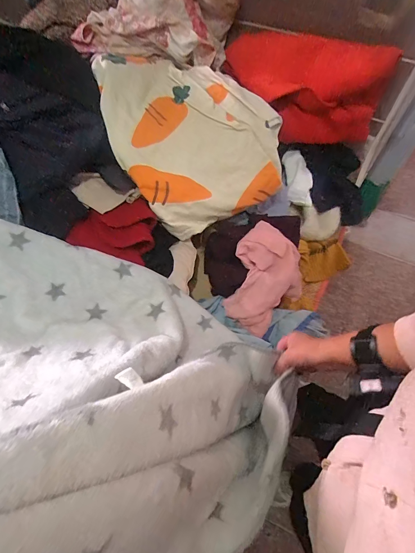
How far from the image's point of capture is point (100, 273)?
668mm

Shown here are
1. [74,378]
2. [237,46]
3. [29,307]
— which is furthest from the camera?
[237,46]

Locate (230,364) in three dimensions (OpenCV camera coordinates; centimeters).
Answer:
(4.0, 15.3, 55.5)

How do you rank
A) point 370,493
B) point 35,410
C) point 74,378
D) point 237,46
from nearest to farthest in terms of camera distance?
1. point 370,493
2. point 35,410
3. point 74,378
4. point 237,46

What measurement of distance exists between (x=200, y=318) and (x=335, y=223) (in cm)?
57.7

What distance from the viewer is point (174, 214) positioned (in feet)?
2.470

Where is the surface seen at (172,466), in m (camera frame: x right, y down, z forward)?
(-0.036, 0.195, 0.328)

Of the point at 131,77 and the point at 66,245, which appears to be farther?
the point at 131,77

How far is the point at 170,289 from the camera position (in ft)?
2.280

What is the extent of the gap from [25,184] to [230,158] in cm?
47.0

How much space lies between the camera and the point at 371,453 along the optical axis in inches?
10.65

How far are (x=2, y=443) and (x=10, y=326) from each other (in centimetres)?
47.3

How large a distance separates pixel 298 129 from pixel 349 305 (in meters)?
0.770

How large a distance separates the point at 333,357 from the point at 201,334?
11.84 inches

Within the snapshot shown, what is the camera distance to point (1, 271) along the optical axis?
616 millimetres

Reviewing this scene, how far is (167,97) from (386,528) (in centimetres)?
90.2

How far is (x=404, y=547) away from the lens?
0.203 meters

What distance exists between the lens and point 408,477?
0.741 ft

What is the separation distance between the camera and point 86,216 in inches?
28.50

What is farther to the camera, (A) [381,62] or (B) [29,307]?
(A) [381,62]

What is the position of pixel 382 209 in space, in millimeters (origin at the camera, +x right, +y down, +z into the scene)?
(829, -316, 1520)

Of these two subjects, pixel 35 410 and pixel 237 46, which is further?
pixel 237 46

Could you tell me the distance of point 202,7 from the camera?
91.8cm
